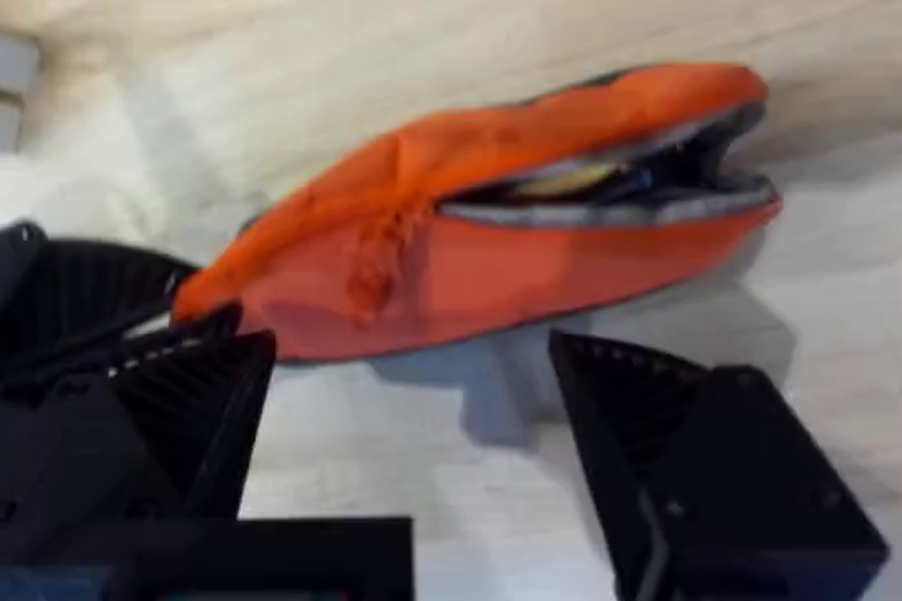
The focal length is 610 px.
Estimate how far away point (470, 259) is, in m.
0.202
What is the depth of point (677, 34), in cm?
24.3
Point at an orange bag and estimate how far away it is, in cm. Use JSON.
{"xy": [516, 214], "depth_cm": 18.6}
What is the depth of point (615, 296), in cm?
22.7
